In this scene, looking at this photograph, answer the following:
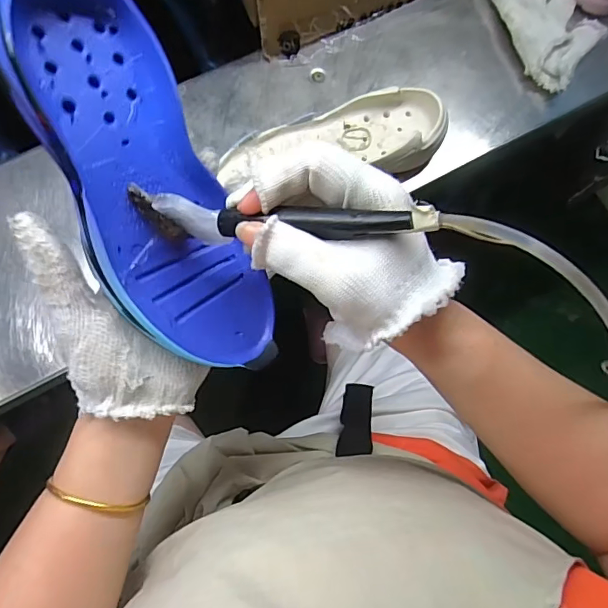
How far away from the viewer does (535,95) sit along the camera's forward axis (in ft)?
1.872

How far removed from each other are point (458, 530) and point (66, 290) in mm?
234

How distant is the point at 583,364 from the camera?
1294 millimetres

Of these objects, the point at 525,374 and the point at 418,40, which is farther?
the point at 418,40

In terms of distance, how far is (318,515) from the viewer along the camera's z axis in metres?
0.244

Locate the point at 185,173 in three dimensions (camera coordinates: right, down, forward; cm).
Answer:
(-7.0, -7.6, 27.9)

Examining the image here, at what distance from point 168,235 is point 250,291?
0.066 meters

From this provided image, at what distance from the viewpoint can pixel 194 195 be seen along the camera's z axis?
0.287 meters

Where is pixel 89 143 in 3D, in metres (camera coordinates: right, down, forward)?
(-0.111, -0.083, 0.247)

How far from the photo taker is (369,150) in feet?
1.683

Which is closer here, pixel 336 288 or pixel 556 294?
pixel 336 288

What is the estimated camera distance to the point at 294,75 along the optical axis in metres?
0.554

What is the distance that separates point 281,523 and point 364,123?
0.420 metres

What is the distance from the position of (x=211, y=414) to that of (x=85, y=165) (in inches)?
32.82

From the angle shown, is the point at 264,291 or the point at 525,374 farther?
the point at 264,291

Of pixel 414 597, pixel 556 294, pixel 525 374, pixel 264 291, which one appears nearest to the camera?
pixel 414 597

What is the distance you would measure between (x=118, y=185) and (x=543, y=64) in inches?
20.53

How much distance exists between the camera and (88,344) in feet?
0.869

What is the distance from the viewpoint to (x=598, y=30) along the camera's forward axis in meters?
0.557

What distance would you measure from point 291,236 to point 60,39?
153mm

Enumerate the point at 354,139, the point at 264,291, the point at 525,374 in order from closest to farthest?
the point at 525,374
the point at 264,291
the point at 354,139

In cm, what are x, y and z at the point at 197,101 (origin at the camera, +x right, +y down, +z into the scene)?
(-12.1, -23.0, 54.2)

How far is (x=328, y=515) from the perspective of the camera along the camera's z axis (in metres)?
0.243
